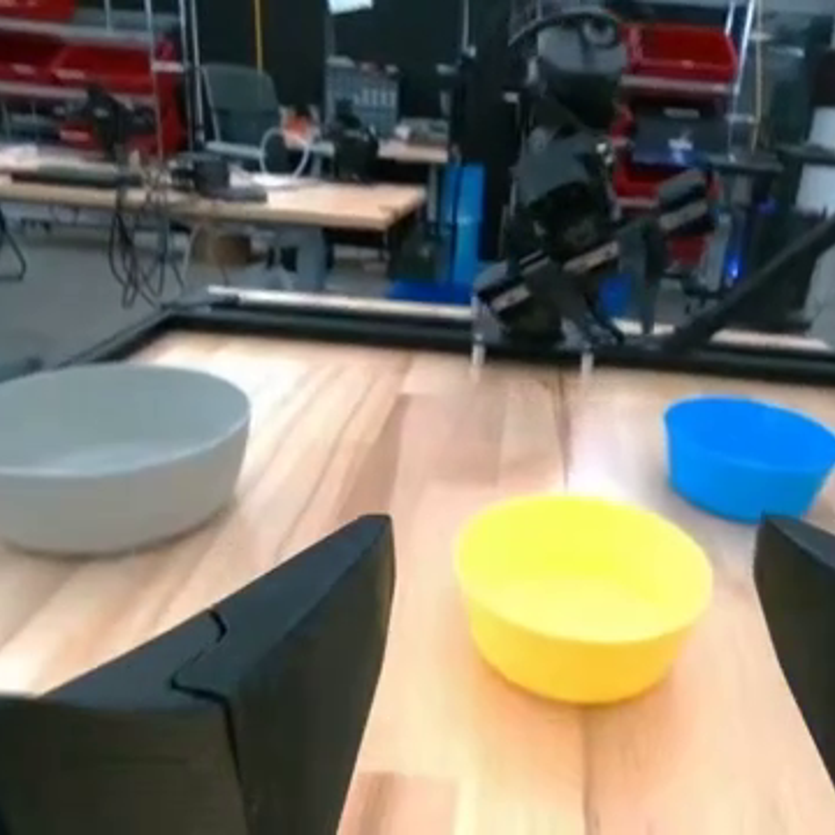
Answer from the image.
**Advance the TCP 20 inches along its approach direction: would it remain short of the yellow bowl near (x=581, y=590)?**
no

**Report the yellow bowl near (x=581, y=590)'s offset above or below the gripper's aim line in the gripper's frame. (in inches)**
down 6.4

